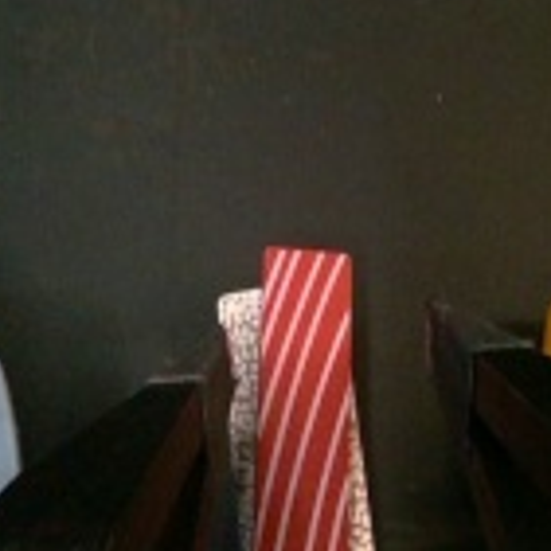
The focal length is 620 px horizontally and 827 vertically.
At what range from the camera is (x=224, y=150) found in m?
0.196

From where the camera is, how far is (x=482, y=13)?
20.8 cm

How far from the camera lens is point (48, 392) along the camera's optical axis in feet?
0.603

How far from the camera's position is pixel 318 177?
0.196 meters

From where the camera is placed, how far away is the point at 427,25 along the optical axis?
20.6cm

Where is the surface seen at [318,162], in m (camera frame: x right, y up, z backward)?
(0.014, 0.027, -0.197)

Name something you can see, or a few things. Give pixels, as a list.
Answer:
- salmon sushi (298, 435)

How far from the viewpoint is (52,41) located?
19.9 centimetres

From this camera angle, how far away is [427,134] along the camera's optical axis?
20.0 centimetres

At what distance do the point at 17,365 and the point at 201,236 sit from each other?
0.196 ft

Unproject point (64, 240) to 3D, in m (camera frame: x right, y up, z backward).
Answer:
(-0.063, 0.008, -0.190)

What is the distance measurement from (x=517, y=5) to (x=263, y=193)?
104mm

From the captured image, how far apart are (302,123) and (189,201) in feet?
0.135

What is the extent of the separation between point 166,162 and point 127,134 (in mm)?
14

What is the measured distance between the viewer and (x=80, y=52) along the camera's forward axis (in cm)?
19.9
